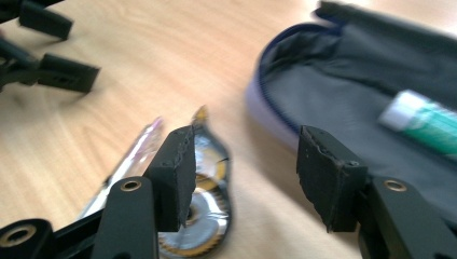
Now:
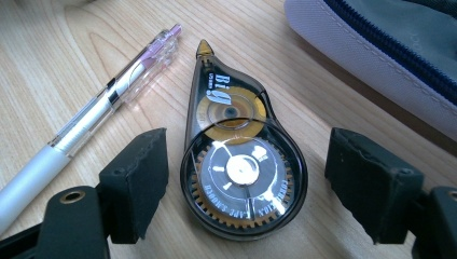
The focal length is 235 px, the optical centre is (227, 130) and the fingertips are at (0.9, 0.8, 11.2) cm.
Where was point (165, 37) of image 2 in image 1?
[150, 131]
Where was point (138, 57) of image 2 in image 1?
[132, 149]
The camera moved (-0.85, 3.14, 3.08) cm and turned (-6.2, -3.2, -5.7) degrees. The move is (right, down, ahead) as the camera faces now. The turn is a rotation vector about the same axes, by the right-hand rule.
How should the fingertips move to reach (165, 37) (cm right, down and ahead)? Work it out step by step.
In image 1: (150, 131)
Lens distortion: small
With the camera's turn undone = (150, 131) rotated by (6.2, 3.2, 5.7) degrees = (165, 99)
Parallax in y = 99 − 37 = 62 px
Pixels from centre = 99 − 130 = -31 px
Depth = (focal length × move down − pixels from centre × move ahead) ÷ parallax = (235 × 3.14 − (-31) × 3.08) ÷ 62 = (737.9 − (-95.48)) ÷ 62 = 833.38 ÷ 62 = 13.4 cm
Right of the camera = (x − centre x) × depth ÷ focal length = (165 − 227) × 13.4 ÷ 235 = -3.5 cm
Down from the camera = (y − centre y) × depth ÷ focal length = (37 − 130) × 13.4 ÷ 235 = -5.3 cm
Offset = (right, down, depth) − fingertips = (-3.5, -5.3, 13.4) − (0.9, 0.8, 11.2) = (-4.4, -6.1, 2.2) cm
Is that point where the fingertips would close? no
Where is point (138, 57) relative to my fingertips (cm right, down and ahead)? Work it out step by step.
In image 1: (132, 149)
Lens distortion: small
With the camera's turn undone = (132, 149) rotated by (6.2, 3.2, 5.7) degrees = (147, 115)
Parallax in y = 115 − 57 = 58 px
Pixels from centre = 115 − 130 = -15 px
Depth = (focal length × move down − pixels from centre × move ahead) ÷ parallax = (235 × 3.14 − (-15) × 3.08) ÷ 58 = (737.9 − (-46.2)) ÷ 58 = 784.1 ÷ 58 = 13.5 cm
Right of the camera = (x − centre x) × depth ÷ focal length = (138 − 227) × 13.5 ÷ 235 = -5.1 cm
Down from the camera = (y − centre y) × depth ÷ focal length = (57 − 130) × 13.5 ÷ 235 = -4.2 cm
Offset = (right, down, depth) − fingertips = (-5.1, -4.2, 13.5) − (0.9, 0.8, 11.2) = (-6.0, -5.0, 2.3) cm
Is that point where the fingertips would close? no
